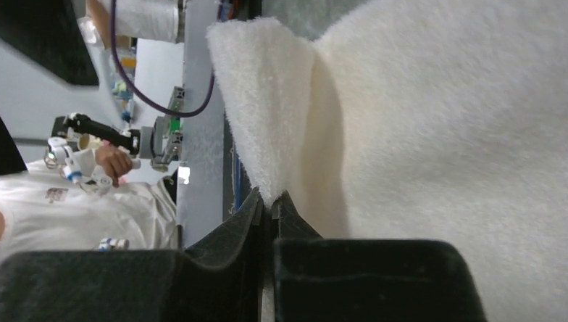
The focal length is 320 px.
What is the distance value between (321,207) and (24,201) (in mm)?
1109

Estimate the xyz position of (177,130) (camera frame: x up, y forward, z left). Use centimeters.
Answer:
(8.5, 86.2, 29.4)

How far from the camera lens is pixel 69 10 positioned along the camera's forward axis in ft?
0.413

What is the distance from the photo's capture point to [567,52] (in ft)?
0.240

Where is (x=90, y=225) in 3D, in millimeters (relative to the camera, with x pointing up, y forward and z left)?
(-208, 1003, 619)

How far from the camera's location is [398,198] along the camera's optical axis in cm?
12.8

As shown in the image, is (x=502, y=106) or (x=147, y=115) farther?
(x=147, y=115)

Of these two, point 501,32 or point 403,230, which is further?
point 403,230

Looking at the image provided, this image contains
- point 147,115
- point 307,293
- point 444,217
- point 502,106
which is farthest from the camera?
point 147,115

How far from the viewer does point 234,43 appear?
13.2cm

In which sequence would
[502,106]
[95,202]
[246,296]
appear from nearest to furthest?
[246,296], [502,106], [95,202]

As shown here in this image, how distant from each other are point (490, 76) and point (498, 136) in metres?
0.018

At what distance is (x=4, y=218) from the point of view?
0.867 m

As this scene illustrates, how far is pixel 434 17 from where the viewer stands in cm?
10.9

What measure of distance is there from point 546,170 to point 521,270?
0.029m

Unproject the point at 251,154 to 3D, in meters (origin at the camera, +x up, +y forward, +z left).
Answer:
(0.003, 0.134, 0.014)

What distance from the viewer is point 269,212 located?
11.1cm

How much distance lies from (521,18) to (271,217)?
9.1cm

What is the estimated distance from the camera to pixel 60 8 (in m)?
0.123

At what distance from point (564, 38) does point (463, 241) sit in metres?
0.064

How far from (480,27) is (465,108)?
0.96 inches

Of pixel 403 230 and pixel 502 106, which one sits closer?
pixel 502 106

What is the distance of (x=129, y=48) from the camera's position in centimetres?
273.5
